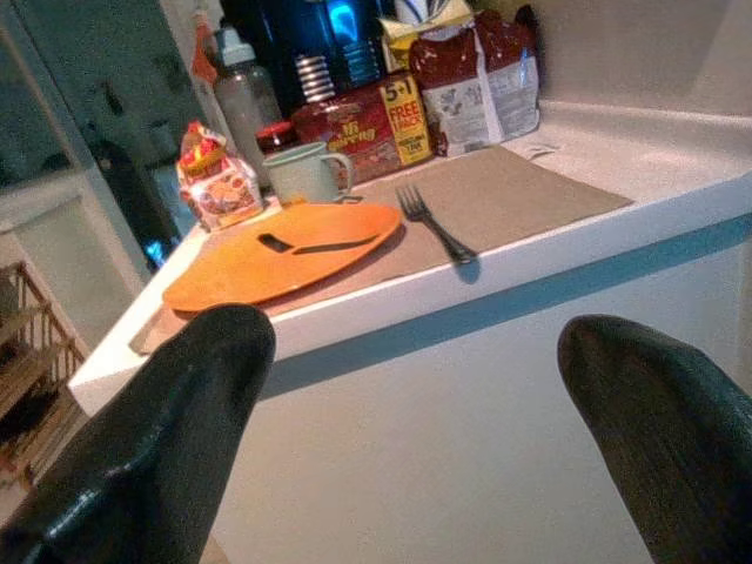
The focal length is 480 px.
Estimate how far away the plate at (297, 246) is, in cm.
45.7
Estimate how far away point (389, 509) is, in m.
0.483
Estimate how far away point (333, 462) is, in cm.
44.5
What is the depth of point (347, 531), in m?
0.489
